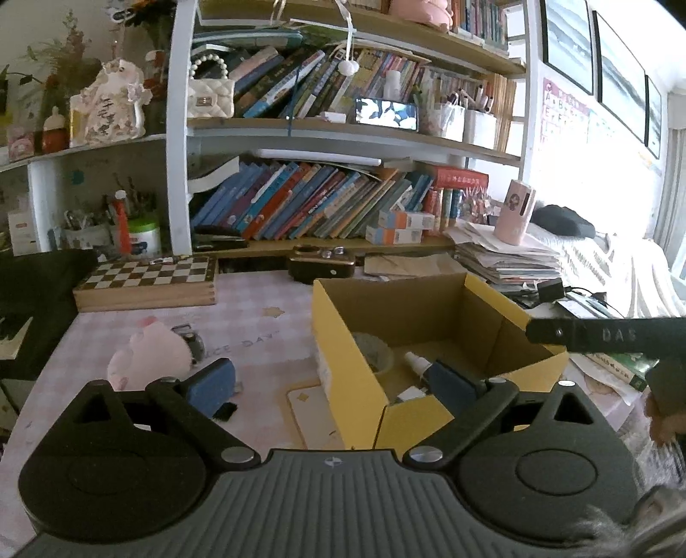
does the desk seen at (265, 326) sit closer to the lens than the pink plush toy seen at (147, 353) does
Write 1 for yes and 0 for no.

0

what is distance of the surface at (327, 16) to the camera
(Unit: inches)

20.7 in

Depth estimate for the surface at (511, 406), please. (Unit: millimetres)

79 mm

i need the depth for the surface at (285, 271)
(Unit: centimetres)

69.5 cm

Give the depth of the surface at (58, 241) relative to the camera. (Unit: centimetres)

61.4 cm

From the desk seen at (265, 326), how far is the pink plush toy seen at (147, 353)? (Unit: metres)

0.214 m

